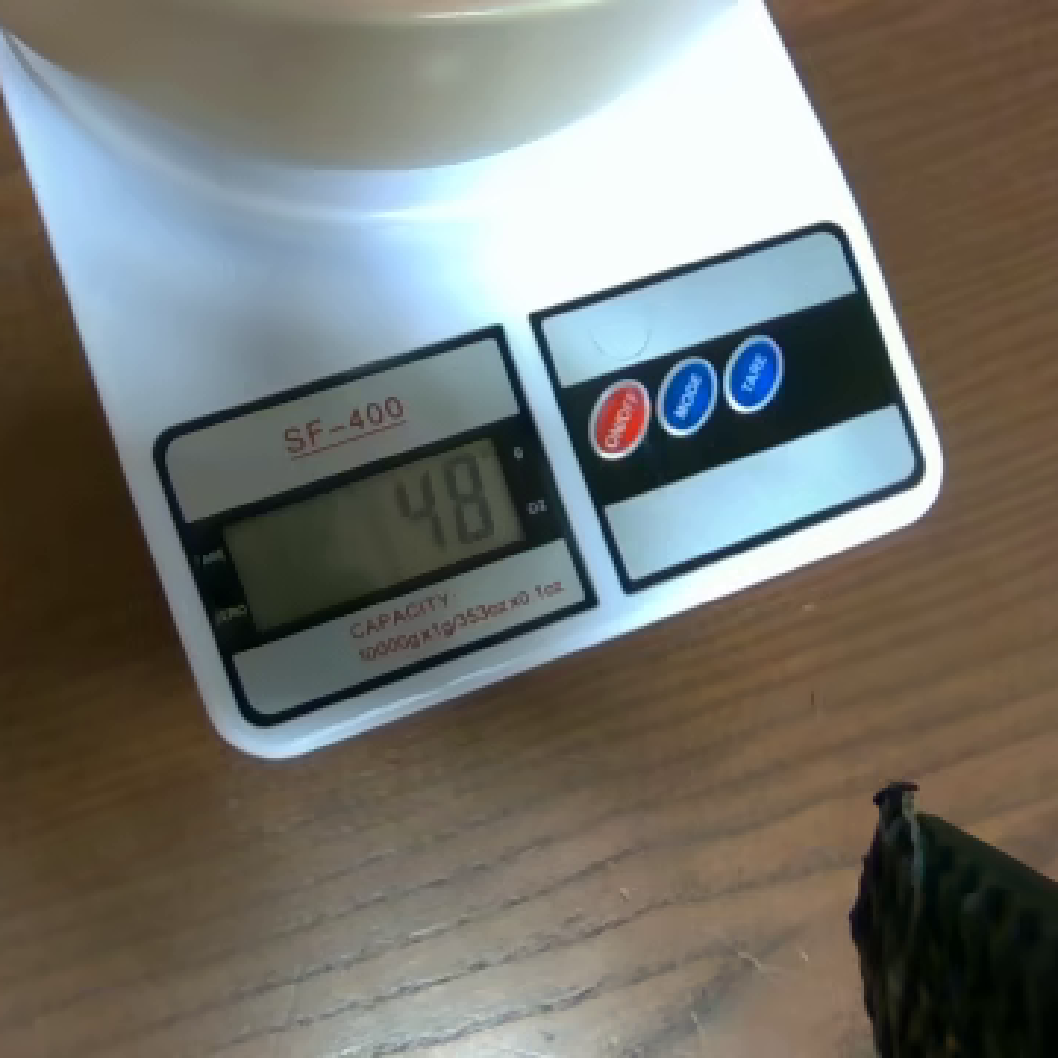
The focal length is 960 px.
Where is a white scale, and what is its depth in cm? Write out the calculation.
Location: (351, 236)
Endpoints: (103, 398), (834, 154)
Size in pixels = sqrt((834 - 103)**2 + (398 - 154)**2) = 771 px
Physical size ~ 14.7 cm
Depth = focal length * physical size / size in pixels = 960 * 14.7 / 771 = 18.3 cm
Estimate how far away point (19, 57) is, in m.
0.172
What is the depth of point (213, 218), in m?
0.170
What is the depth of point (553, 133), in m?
0.177
